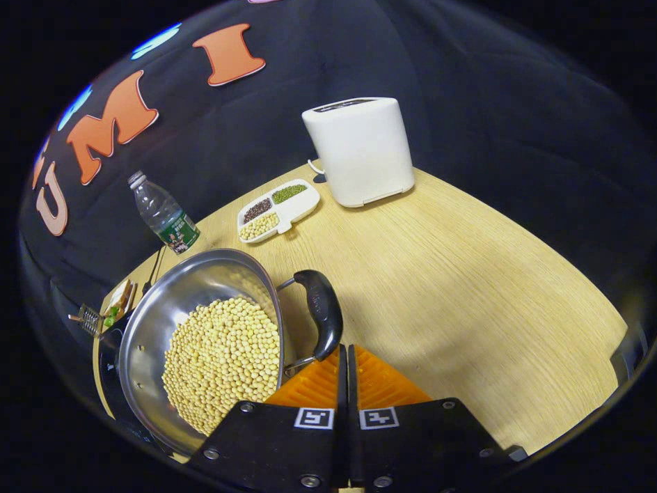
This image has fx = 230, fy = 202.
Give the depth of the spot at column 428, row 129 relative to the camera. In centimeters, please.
around 56.0cm

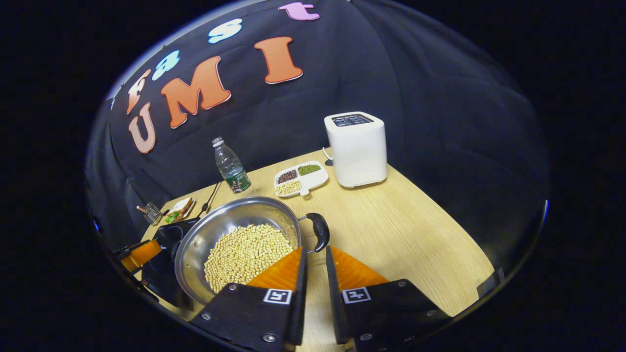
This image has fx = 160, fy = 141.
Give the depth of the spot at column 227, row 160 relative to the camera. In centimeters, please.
around 33.0cm

